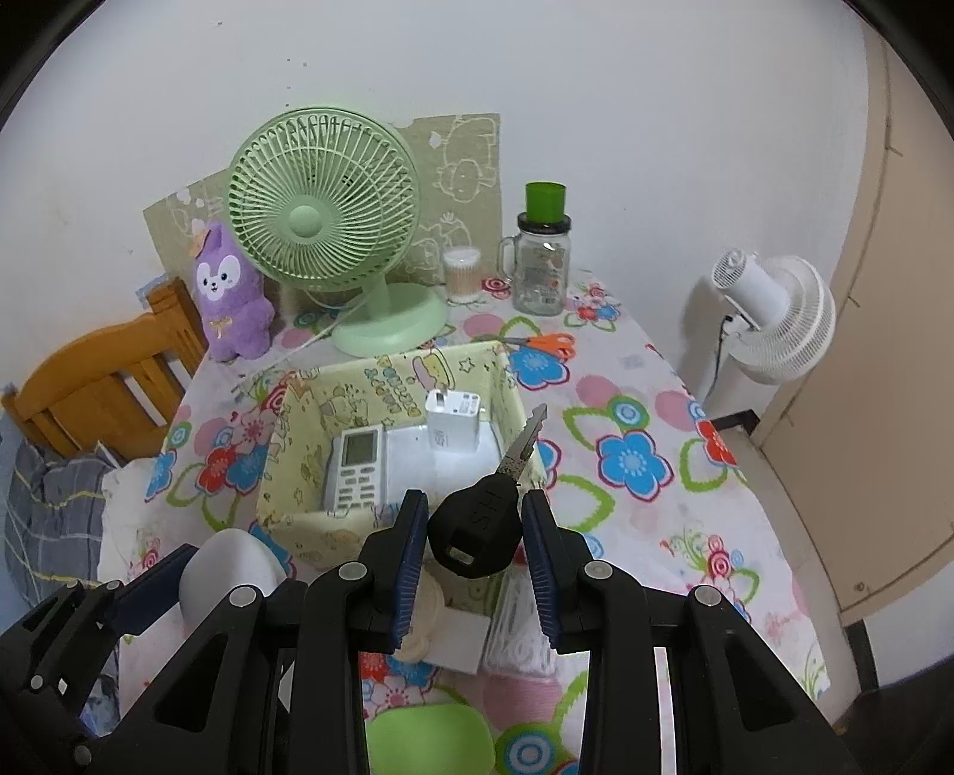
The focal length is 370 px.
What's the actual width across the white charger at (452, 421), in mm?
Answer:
47 millimeters
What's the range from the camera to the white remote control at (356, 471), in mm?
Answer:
318 millimeters
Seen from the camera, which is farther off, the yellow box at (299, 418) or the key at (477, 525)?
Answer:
The yellow box
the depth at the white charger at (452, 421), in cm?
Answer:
32.0 centimeters
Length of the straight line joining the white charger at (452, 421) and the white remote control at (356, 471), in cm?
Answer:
9.9 centimeters
